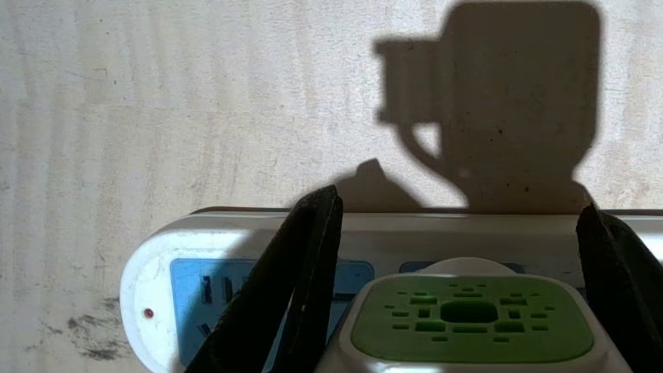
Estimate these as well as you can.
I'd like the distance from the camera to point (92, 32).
212 millimeters
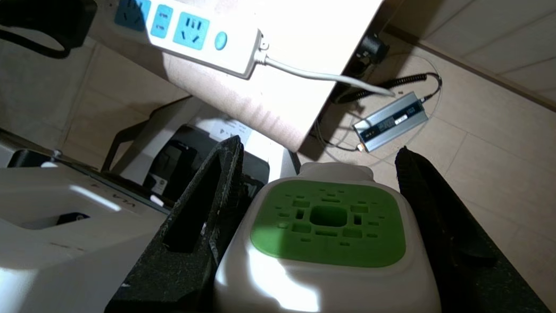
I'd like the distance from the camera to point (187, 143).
1025 millimeters
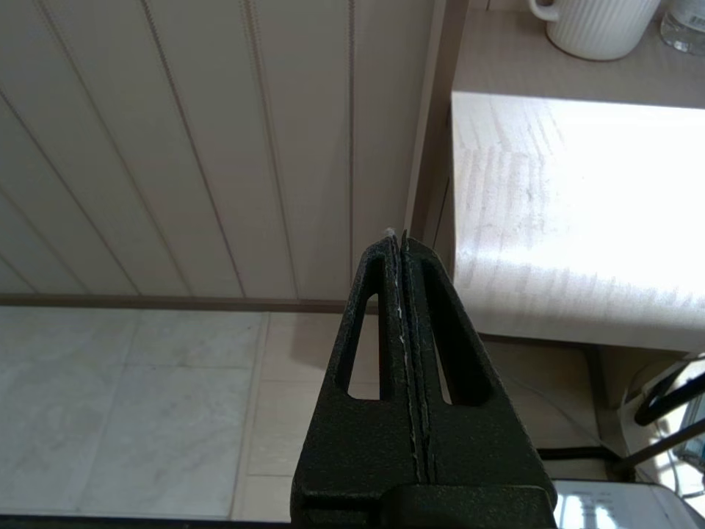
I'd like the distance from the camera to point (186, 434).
835 millimeters
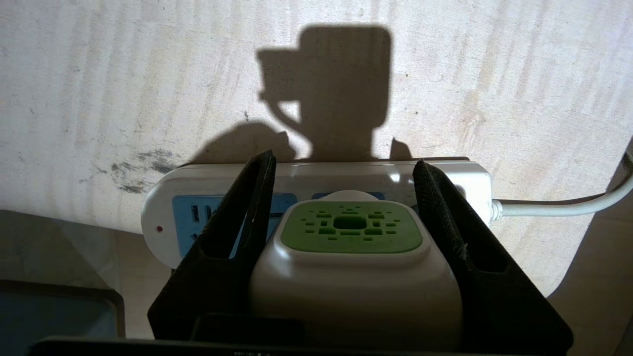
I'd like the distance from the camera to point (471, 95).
183 millimeters
